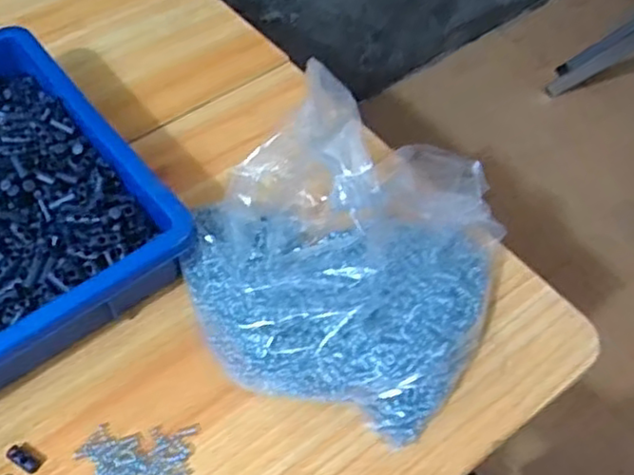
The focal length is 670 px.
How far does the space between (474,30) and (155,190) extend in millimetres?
1195

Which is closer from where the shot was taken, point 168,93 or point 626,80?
point 168,93

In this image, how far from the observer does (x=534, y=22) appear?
1446 mm

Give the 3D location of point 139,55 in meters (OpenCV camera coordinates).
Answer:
(-0.153, -0.157, 0.570)

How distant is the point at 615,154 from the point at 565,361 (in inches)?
36.47

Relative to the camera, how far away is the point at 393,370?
0.353 metres

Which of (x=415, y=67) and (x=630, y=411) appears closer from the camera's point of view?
(x=630, y=411)

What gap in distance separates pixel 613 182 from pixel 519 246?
0.251 metres

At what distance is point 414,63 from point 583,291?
545 mm

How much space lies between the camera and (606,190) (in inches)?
48.37

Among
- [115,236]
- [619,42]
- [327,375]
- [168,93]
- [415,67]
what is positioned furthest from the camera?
[415,67]

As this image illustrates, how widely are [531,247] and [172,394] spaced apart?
833 mm

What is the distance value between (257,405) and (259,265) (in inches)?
3.19

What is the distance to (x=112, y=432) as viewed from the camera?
37.1 cm

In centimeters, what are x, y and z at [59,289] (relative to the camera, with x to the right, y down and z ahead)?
(-14.7, 3.0, 37.3)

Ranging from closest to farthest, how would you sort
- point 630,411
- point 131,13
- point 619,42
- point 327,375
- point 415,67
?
point 327,375 → point 131,13 → point 630,411 → point 619,42 → point 415,67

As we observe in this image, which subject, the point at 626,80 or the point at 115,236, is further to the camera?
the point at 626,80

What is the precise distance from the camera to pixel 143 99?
1.778 feet

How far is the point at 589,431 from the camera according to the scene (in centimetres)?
93.3

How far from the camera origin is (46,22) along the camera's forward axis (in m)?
0.600

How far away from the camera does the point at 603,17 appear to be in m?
1.332

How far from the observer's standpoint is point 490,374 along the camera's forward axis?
1.332ft

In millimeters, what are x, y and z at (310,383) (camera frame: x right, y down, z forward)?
(-4, 78, 359)
